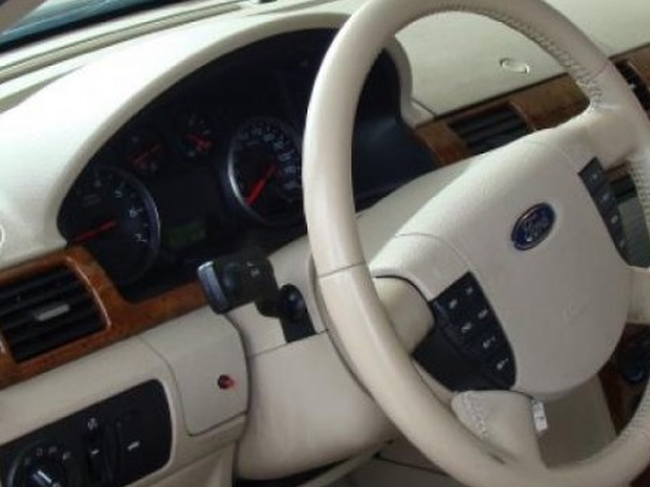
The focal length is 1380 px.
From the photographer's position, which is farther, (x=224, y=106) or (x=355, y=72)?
(x=224, y=106)

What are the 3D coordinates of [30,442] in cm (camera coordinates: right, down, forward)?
(-31, 21, 149)

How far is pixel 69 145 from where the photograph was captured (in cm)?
159

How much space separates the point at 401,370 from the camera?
1.33m

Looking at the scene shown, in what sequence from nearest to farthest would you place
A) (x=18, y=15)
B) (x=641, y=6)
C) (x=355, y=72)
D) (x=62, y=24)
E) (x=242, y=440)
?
(x=18, y=15) < (x=355, y=72) < (x=242, y=440) < (x=62, y=24) < (x=641, y=6)

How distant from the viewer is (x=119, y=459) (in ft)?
5.15

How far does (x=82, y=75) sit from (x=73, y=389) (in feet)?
1.36

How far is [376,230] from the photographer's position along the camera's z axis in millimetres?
1609

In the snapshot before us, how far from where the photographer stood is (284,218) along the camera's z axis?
180cm

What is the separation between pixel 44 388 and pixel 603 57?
77 cm

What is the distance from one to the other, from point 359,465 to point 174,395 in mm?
580

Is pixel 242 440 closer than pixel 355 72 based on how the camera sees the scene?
No

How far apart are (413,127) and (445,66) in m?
0.36

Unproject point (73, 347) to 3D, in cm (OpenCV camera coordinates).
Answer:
(-28, 11, 155)

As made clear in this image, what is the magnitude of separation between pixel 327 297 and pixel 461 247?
19 centimetres

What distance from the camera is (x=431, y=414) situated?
1.35m

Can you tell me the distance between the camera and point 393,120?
187 cm

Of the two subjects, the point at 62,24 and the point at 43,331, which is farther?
the point at 62,24

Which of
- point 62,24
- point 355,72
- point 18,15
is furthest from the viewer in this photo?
point 62,24

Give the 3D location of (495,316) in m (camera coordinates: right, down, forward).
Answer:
(0.18, 0.08, 1.46)

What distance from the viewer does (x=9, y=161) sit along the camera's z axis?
161 cm

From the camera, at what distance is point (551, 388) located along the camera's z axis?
150 cm

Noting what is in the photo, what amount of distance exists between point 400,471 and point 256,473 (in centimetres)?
40
